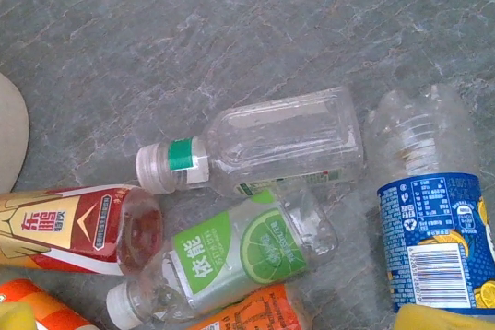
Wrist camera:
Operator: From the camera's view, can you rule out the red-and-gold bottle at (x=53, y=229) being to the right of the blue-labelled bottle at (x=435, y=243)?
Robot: yes
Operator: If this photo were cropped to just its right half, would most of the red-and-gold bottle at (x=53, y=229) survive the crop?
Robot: no
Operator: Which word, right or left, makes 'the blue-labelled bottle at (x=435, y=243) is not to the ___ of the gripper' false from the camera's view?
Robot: right
